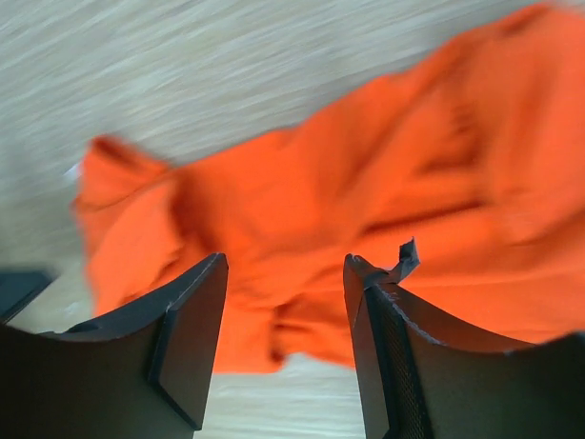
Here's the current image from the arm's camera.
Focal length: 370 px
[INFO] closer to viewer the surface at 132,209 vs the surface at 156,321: surface at 156,321
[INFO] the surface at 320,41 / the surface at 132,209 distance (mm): 193
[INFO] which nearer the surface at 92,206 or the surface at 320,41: surface at 320,41
